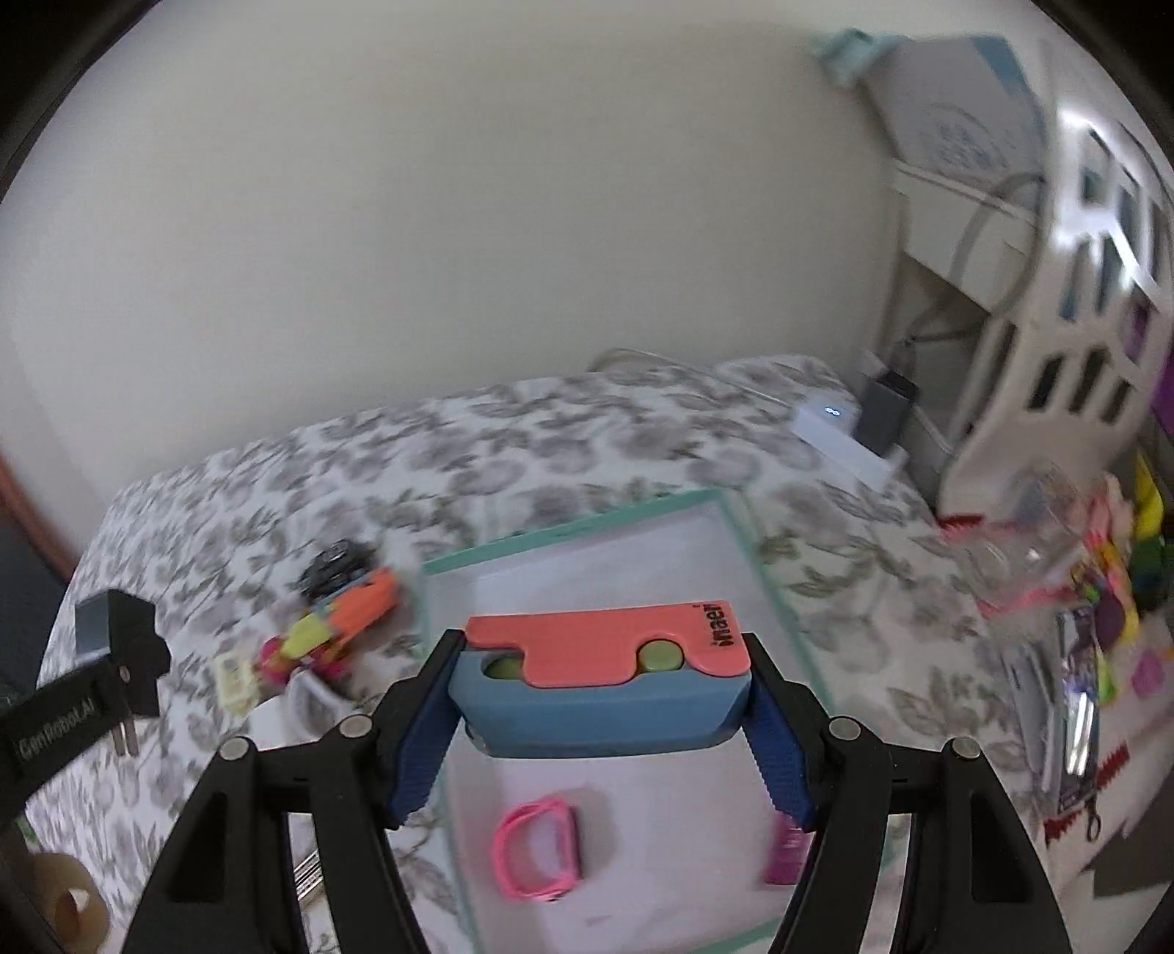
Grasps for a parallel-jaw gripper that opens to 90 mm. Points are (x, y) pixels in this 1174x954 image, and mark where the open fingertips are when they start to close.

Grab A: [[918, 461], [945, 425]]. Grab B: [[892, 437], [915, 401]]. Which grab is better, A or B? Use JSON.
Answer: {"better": "B", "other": "misses"}

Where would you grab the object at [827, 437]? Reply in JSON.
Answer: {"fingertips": [[853, 386], [922, 437]]}

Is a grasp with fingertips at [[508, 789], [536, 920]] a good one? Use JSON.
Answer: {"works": true}

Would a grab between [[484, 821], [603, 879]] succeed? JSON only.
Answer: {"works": true}

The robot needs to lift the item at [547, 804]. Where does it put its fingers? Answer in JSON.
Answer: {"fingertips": [[478, 853], [599, 845]]}

